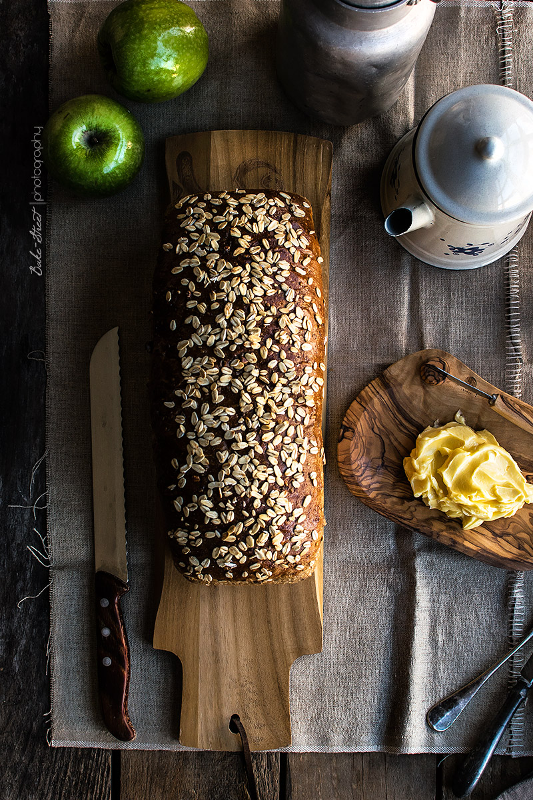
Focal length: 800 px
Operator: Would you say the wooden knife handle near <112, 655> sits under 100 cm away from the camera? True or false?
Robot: True.
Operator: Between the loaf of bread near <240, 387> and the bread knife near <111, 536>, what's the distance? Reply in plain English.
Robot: Straight-line distance, the loaf of bread near <240, 387> to the bread knife near <111, 536>: 16.6 cm.
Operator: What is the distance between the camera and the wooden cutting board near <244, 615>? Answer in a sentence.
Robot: The photo places the wooden cutting board near <244, 615> at a depth of 61.7 cm.
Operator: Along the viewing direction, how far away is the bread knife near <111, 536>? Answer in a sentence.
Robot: The distance from the camera to the bread knife near <111, 536> comes out to 61.9 cm.
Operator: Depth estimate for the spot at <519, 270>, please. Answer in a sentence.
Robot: The spot at <519, 270> has a depth from the camera of 63.6 cm.
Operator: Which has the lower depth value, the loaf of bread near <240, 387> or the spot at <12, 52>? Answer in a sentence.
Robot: Looking at the loaf of bread near <240, 387> and the spot at <12, 52>, the camera sits closer to the loaf of bread near <240, 387>.
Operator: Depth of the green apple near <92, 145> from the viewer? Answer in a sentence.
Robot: The green apple near <92, 145> is at a depth of 58.9 cm.
